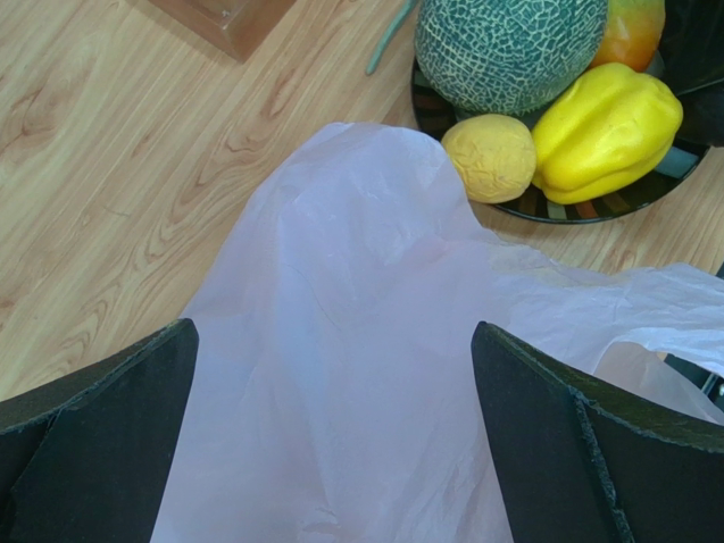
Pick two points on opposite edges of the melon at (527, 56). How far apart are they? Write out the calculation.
True size ≈ 10.7 cm
Edge pixels: (417, 56), (593, 56)
Size in the image = 593 − 417 = 176 px
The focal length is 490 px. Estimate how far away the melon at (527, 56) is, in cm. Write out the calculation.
Depth = focal length × true size / size in the image = 490 × 10.7 / 176 = 29.8 cm
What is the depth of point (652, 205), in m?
0.365
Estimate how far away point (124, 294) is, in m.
0.407
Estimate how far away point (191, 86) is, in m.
0.434
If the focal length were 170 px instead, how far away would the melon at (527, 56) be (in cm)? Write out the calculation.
Depth = focal length × true size / size in the image = 170 × 10.7 / 176 = 10.3 cm
